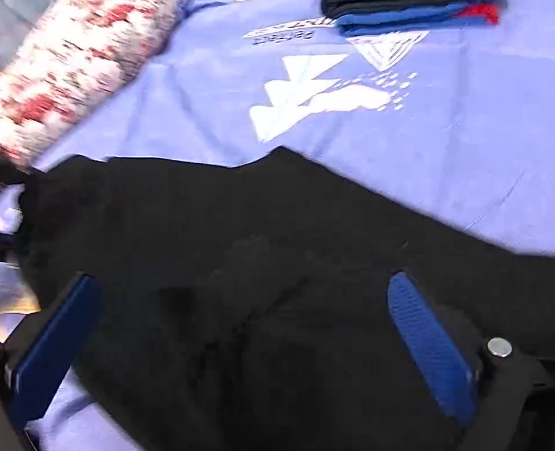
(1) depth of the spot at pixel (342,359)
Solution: About 18.1 centimetres
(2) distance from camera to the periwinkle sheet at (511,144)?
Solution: About 23.7 centimetres
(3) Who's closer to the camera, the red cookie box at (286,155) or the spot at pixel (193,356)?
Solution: Not in this picture
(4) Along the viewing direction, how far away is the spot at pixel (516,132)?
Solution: About 24.0 centimetres
